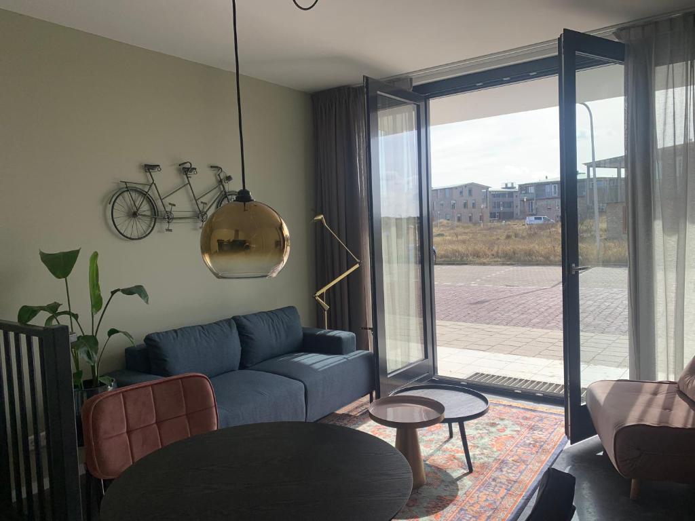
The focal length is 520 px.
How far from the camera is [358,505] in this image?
1319 millimetres

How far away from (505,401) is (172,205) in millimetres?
2915

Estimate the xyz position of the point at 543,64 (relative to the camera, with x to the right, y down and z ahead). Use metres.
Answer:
(1.46, -1.45, 3.84)

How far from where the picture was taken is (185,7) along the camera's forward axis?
286 cm

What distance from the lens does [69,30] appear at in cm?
309

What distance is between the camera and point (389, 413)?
291cm

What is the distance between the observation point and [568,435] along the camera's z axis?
3.25m

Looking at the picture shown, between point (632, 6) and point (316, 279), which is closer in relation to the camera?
point (632, 6)

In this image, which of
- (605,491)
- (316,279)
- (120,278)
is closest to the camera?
(605,491)

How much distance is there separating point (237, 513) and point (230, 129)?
336 centimetres

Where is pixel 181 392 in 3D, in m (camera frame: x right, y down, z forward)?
(-0.69, 0.55, 2.16)

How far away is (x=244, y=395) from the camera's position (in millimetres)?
3076

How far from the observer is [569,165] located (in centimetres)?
313

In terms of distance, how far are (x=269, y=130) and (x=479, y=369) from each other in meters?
2.97

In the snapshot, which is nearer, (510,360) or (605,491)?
(605,491)

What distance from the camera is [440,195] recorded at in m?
9.99

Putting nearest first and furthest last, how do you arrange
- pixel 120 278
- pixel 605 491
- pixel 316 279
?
pixel 605 491 < pixel 120 278 < pixel 316 279

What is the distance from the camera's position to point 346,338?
4.04 m

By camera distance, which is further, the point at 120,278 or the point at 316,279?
the point at 316,279

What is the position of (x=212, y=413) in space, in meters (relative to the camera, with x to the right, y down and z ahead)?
(-0.58, 0.65, 2.20)

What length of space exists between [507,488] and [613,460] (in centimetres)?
55

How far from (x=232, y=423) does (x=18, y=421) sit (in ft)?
3.92

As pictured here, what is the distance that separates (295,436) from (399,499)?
21.1 inches
